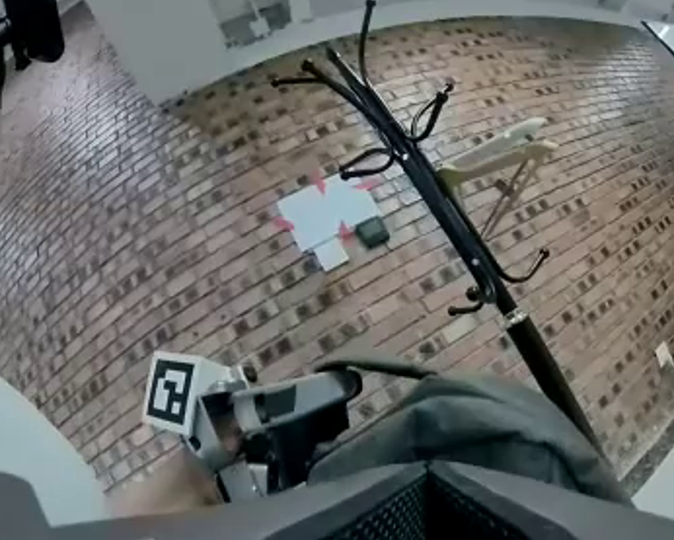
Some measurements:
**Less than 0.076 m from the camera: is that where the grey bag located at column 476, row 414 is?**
No

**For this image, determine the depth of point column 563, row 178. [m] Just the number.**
0.991

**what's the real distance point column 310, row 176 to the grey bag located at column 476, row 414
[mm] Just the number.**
1057

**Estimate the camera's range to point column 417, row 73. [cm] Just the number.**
122.8

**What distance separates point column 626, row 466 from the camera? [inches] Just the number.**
23.6

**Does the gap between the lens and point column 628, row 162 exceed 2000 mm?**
No

